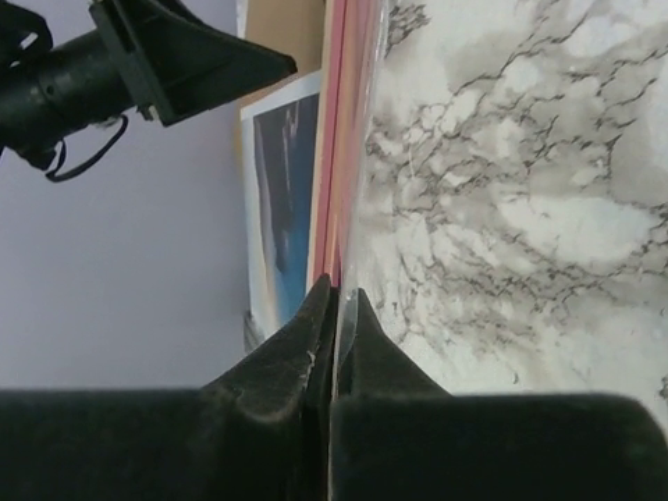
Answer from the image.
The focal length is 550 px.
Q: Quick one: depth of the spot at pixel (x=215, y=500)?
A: 4.1 cm.
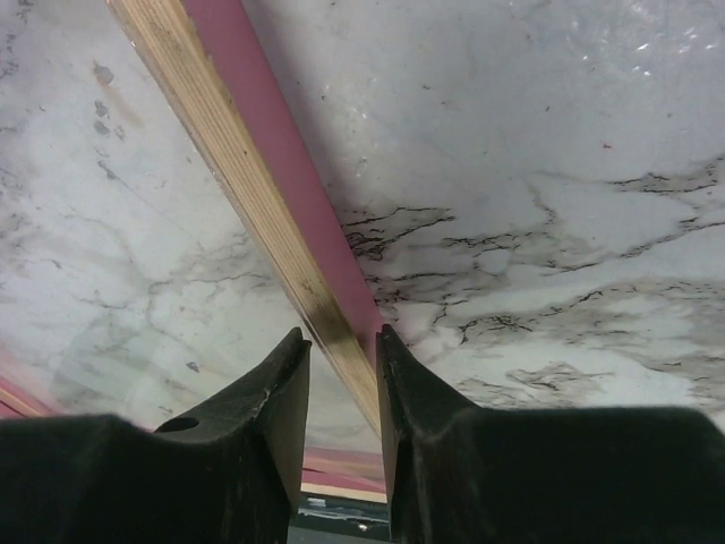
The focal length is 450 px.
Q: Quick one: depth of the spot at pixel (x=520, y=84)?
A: 9.6 cm.
